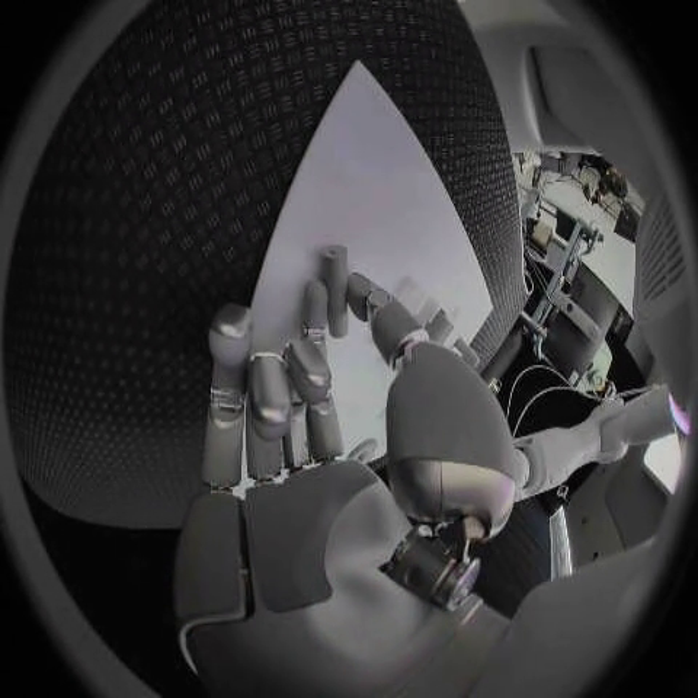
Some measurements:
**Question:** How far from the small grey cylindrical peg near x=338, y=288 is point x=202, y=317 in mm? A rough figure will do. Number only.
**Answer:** 86

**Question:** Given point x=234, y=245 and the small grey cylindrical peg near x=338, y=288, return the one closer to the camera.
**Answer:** point x=234, y=245

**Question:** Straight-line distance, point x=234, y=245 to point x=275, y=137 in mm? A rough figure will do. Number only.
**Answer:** 49

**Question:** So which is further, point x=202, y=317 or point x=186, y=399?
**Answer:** point x=186, y=399

